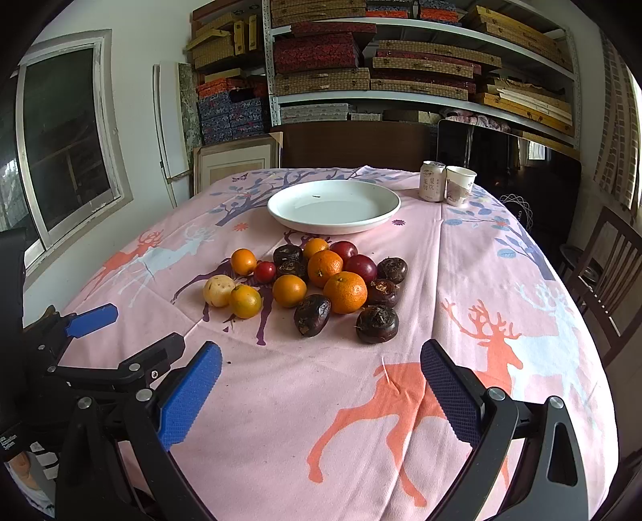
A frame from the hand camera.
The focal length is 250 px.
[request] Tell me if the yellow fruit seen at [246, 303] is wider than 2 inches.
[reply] no
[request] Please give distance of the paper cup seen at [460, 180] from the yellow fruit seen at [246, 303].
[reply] 19 inches
